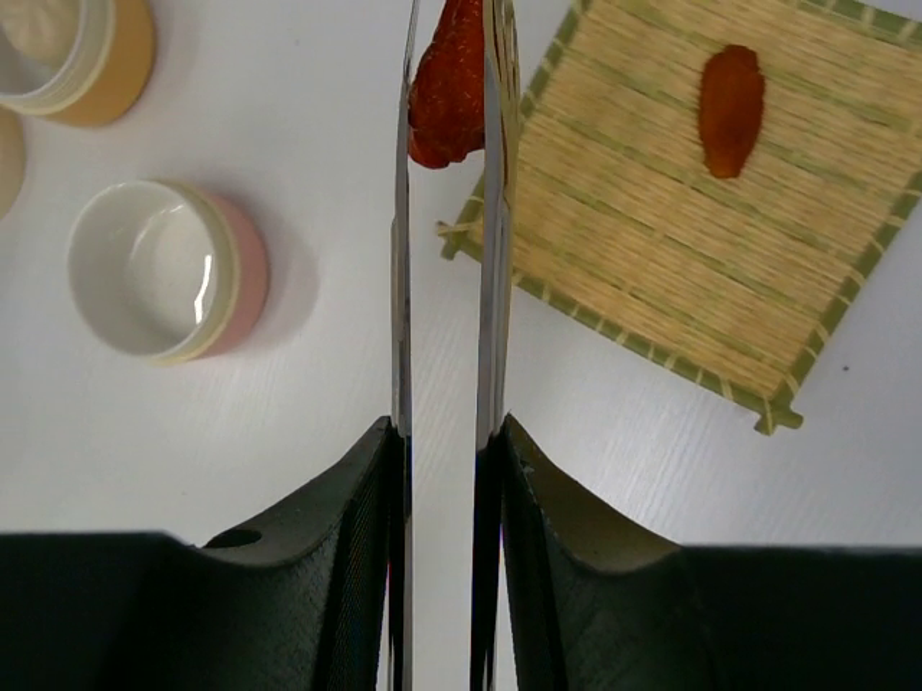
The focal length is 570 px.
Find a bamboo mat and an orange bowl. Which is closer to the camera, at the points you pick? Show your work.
Bamboo mat: at (634, 232), depth ≈ 32.2 cm
Orange bowl: at (114, 75), depth ≈ 36.1 cm
Depths: 32.2 < 36.1
Closer to the camera: bamboo mat
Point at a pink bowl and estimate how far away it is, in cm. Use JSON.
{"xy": [255, 275], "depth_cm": 35.7}
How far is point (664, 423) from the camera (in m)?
0.329
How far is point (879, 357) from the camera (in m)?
0.302
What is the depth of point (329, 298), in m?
0.369
